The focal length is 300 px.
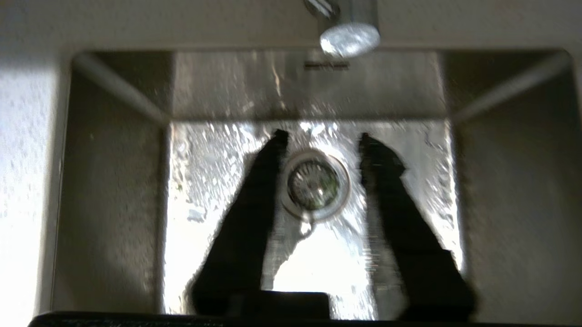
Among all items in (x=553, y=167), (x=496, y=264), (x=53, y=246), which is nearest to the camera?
(x=53, y=246)

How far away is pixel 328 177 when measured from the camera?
0.480 m

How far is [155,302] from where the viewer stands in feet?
1.423

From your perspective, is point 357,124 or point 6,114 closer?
point 6,114

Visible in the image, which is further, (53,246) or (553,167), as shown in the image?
(553,167)

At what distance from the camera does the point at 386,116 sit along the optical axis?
46.5 centimetres

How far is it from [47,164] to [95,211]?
3.11 inches

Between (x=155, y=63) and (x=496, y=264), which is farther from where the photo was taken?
(x=496, y=264)

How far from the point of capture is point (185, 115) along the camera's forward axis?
17.57 inches

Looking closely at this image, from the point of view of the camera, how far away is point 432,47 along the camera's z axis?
0.292m

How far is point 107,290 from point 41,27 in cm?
28.0

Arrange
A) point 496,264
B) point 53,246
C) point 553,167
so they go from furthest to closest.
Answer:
point 496,264, point 553,167, point 53,246

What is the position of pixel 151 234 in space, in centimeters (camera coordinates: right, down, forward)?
(-20.8, 9.6, 43.2)

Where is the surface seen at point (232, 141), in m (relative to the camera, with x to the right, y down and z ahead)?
(-0.096, -0.043, 0.474)

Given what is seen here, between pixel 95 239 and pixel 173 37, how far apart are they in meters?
0.230

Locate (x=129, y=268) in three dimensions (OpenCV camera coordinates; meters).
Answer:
(-0.212, 0.130, 0.382)

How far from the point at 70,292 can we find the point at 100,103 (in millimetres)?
195

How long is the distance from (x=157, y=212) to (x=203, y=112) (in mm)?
166

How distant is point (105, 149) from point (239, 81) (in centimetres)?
17.3

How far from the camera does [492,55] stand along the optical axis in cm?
30.7

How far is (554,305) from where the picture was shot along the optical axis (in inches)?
12.93

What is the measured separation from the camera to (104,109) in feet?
1.084

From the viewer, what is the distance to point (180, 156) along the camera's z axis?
1.529 feet
